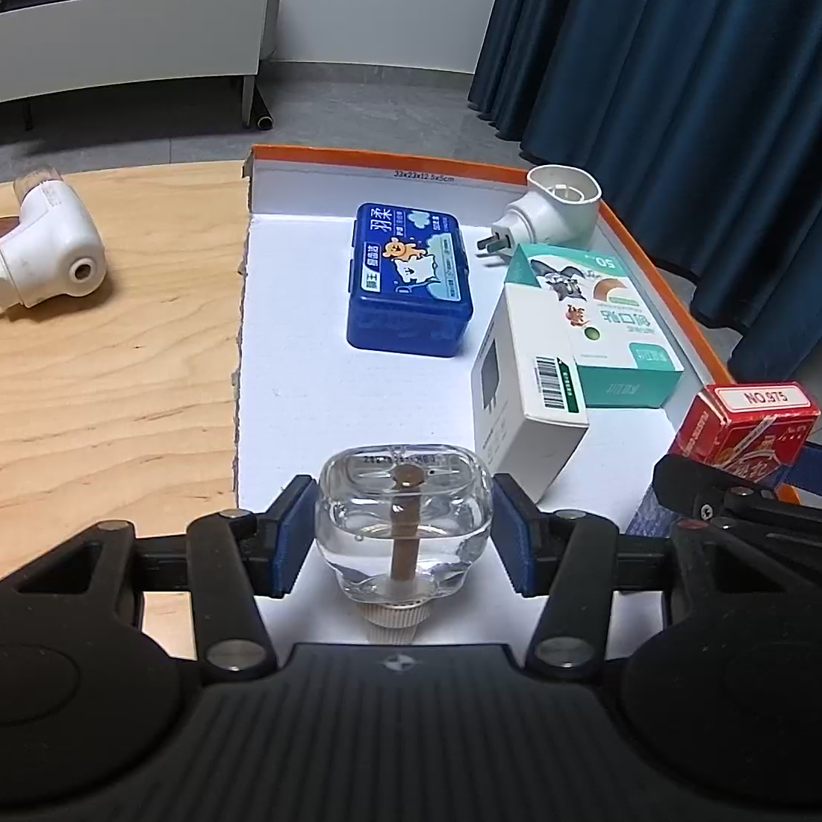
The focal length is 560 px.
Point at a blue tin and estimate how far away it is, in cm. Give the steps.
Location: (407, 284)
Opposite edges: (349, 274), (468, 286)
Span in pixels = √((468 − 349)² + (286 − 274)²) = 120 px
Actual span ≈ 5.8 cm
Distance = focal length × actual span ÷ span in pixels = 560 × 5.8 ÷ 120 = 27.1 cm
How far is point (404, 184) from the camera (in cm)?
34.4
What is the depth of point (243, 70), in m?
1.069
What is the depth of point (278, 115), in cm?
135.5
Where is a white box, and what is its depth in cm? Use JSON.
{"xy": [527, 395], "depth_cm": 19.1}
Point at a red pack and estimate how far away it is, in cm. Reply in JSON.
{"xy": [743, 429], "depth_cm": 15.8}
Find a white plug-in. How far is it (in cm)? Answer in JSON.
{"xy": [54, 254], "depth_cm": 23.1}
